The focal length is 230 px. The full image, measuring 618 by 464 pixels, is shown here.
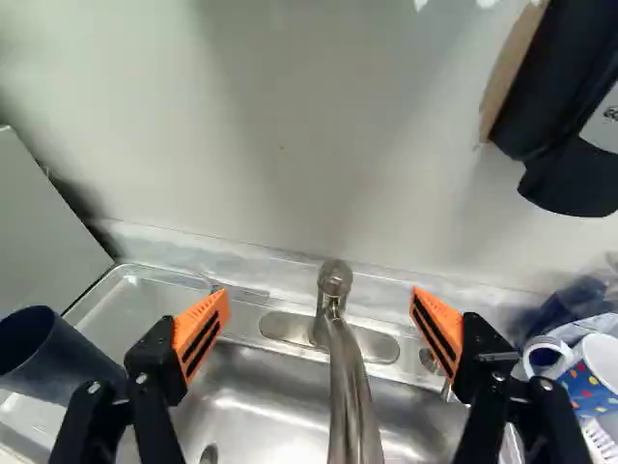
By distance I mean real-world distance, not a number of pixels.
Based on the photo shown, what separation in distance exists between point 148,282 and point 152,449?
1.752ft

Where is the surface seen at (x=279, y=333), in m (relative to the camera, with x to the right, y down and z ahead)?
(-0.070, 0.173, 0.428)

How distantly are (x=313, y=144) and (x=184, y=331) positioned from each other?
26.4cm

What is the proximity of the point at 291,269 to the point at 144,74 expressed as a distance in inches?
14.16

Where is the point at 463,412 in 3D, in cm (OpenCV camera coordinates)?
(23.9, 27.8, 36.8)

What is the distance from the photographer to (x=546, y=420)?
0.279ft

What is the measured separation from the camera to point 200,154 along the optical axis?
35.4cm

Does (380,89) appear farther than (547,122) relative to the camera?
Yes

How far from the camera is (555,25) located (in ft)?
0.579

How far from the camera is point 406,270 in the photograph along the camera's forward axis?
1.416ft

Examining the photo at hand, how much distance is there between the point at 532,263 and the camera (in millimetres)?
365

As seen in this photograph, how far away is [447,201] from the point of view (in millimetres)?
324

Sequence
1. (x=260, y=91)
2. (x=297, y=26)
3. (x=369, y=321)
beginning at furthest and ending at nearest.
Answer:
1. (x=369, y=321)
2. (x=260, y=91)
3. (x=297, y=26)

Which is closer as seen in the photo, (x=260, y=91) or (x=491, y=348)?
(x=491, y=348)

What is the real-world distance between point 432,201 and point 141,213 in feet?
1.791

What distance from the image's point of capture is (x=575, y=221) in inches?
12.04

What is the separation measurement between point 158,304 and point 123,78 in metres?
0.391

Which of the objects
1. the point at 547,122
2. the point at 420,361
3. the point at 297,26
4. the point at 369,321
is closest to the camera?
the point at 547,122

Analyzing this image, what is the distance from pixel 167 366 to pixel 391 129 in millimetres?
303

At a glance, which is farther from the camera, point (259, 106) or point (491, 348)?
point (259, 106)

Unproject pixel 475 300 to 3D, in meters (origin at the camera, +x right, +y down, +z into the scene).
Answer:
(0.281, 0.105, 0.406)

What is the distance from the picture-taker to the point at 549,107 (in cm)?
19.3

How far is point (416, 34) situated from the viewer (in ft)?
0.709
